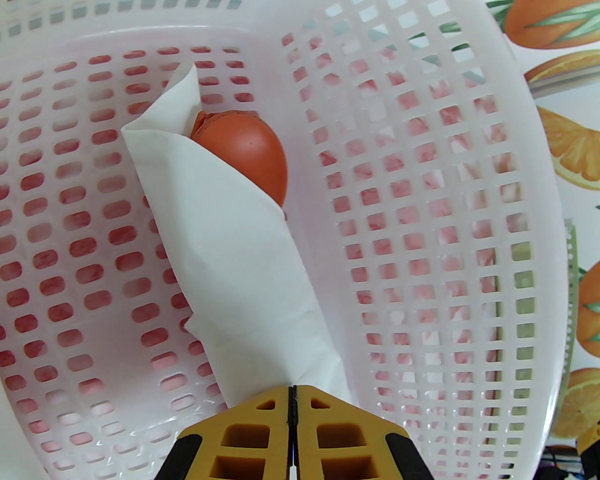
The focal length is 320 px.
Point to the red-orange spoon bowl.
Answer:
(248,149)

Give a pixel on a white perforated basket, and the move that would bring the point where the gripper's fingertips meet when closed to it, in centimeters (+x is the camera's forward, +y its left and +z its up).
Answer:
(530, 187), offset (-1.0, -8.6, 6.4)

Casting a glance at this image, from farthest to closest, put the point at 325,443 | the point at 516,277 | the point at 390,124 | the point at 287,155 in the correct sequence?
the point at 287,155, the point at 390,124, the point at 516,277, the point at 325,443

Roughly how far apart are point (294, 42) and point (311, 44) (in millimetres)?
10

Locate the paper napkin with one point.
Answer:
[224,258]

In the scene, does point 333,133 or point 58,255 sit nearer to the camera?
point 58,255

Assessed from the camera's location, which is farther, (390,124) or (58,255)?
(390,124)

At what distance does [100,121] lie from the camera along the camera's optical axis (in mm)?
97

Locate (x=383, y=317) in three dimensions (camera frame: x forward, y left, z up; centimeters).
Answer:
(13.4, -4.1, -3.4)

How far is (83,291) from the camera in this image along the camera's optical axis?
3.54 inches

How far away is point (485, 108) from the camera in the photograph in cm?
8.5

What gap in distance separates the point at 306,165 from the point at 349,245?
0.131ft

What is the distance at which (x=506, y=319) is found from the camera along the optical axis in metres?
0.096

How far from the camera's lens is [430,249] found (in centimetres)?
11.4

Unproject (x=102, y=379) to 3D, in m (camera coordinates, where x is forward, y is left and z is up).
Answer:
(0.089, 0.068, -0.049)

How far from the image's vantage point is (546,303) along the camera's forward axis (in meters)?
0.083

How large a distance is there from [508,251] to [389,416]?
0.105 m

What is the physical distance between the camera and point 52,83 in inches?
3.28

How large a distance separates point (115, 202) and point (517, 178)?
0.141 meters

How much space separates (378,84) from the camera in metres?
0.110
